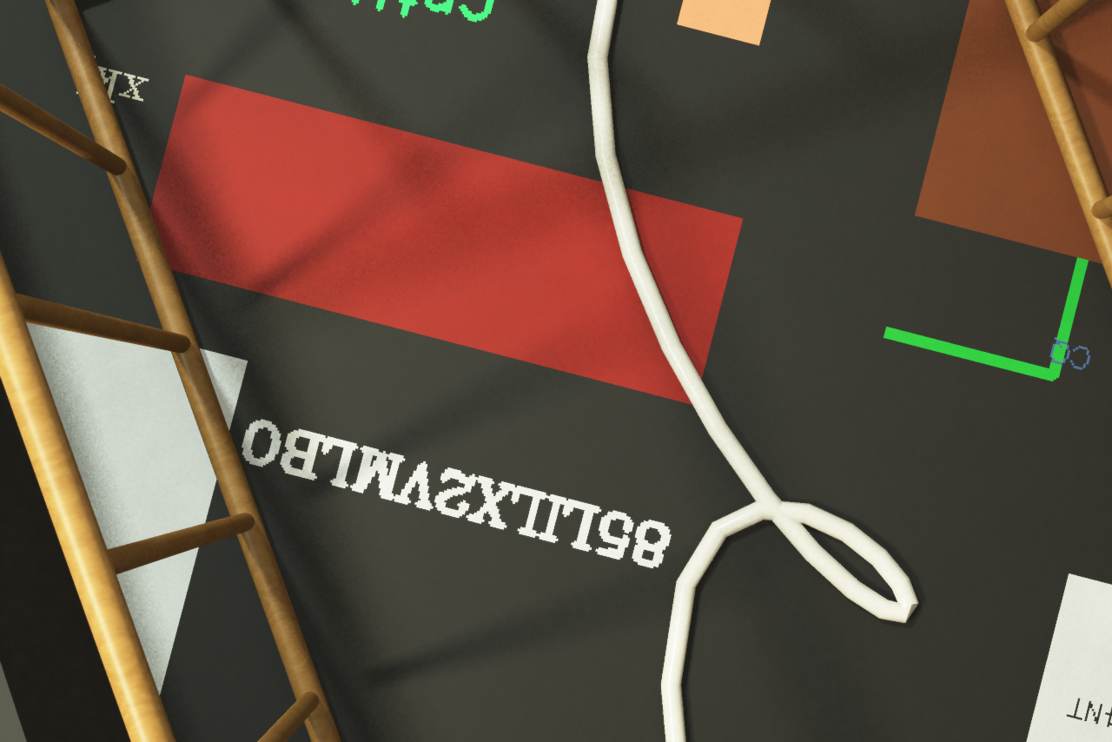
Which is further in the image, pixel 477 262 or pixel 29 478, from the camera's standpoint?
pixel 477 262

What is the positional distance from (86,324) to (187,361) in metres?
0.122

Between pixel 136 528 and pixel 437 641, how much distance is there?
84mm

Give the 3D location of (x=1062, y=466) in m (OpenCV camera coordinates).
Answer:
(0.133, 0.025, 0.566)

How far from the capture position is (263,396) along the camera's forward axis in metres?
0.567

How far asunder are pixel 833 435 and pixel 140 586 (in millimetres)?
186

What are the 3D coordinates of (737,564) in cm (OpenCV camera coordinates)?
(4.8, 5.1, 56.6)

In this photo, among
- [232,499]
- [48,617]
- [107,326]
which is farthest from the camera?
[232,499]

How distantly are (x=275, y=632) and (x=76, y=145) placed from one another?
137 millimetres

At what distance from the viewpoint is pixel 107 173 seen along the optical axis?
22.13 inches

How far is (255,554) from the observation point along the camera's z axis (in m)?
0.557

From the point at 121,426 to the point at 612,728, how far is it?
152mm

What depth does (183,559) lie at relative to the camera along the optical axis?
566 mm

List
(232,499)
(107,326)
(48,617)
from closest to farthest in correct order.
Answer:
(107,326), (48,617), (232,499)

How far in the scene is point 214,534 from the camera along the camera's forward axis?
49.3 cm

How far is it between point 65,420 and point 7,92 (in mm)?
146

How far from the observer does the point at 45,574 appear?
0.503 metres

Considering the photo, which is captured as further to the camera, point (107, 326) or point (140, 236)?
point (140, 236)

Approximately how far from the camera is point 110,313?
1.862 feet

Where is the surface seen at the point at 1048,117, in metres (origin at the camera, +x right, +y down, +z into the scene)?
(0.129, -0.066, 0.565)

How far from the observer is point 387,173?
1.865ft

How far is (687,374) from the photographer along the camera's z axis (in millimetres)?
562

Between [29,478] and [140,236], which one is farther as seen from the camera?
[140,236]
